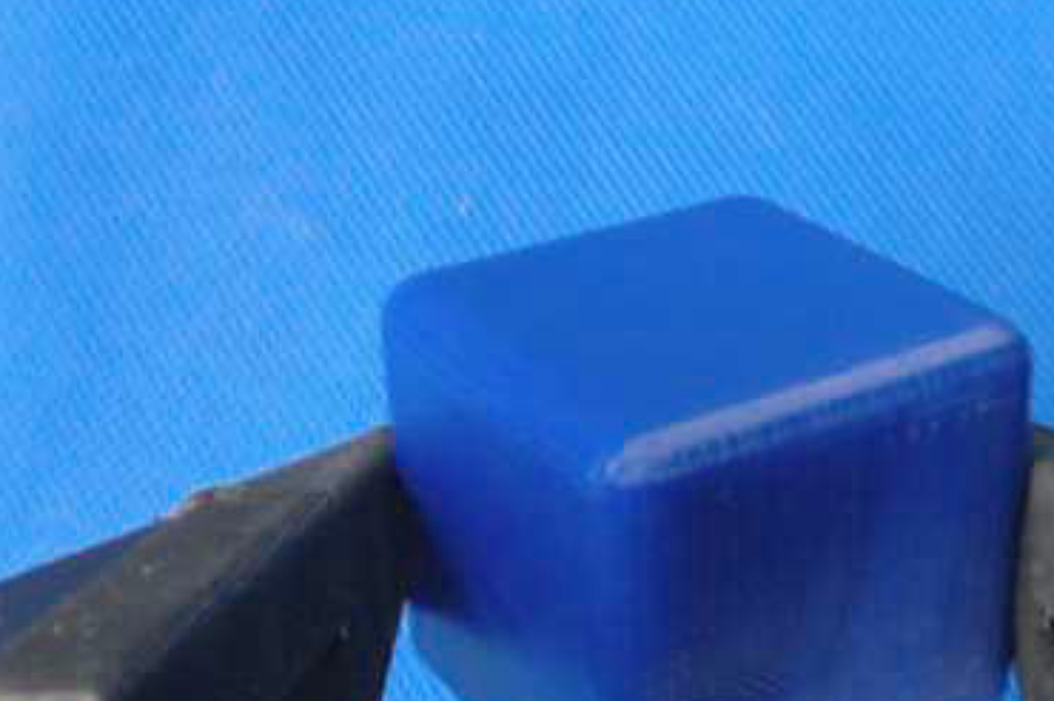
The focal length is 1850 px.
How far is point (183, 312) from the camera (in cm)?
21.8
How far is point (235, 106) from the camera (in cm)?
22.5
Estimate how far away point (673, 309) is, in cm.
13.6
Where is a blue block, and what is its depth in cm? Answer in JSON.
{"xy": [710, 448], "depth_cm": 11.8}
